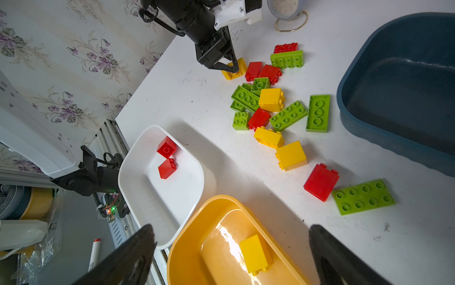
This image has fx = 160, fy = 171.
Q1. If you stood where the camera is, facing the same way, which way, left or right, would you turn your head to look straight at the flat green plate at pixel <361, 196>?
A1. right

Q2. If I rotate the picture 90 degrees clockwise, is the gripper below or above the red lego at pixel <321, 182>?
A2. above

